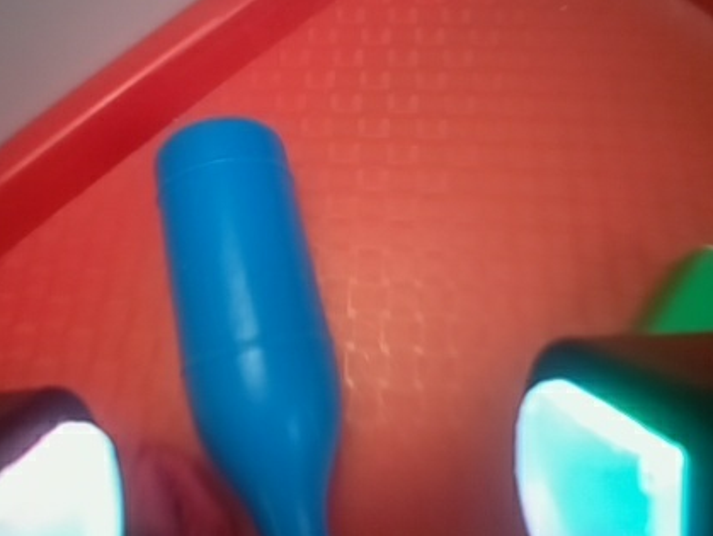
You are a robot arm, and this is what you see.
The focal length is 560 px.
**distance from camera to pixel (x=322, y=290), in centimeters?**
14.5 centimetres

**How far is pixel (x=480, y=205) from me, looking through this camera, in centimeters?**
15.2 centimetres

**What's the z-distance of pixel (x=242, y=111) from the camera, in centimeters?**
15.8 centimetres

